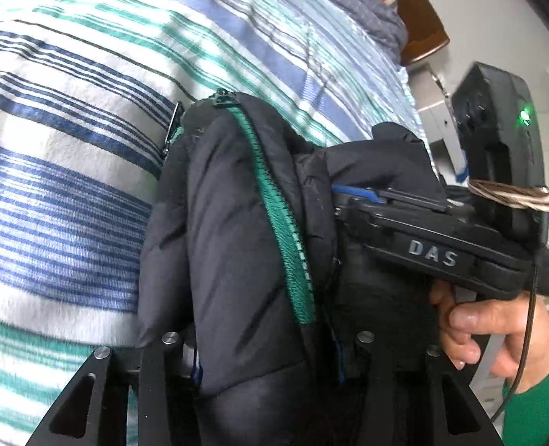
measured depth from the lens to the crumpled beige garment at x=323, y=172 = can't see any crumpled beige garment
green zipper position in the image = x=283, y=223
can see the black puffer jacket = Y
